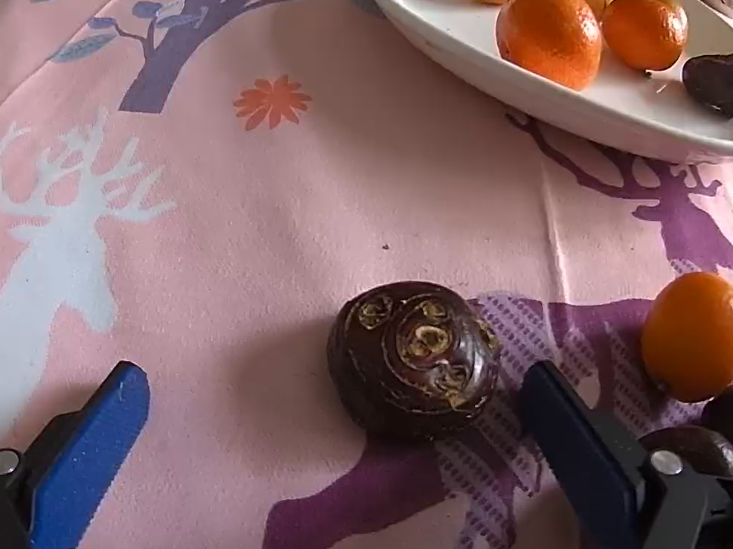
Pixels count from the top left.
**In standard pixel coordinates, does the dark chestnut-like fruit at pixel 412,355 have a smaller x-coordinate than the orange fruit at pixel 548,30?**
yes

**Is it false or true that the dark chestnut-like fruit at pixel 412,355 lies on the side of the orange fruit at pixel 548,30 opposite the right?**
true

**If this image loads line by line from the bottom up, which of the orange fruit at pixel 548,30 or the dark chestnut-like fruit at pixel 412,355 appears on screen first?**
the dark chestnut-like fruit

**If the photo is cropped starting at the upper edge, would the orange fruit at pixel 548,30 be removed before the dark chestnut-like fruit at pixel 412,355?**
yes

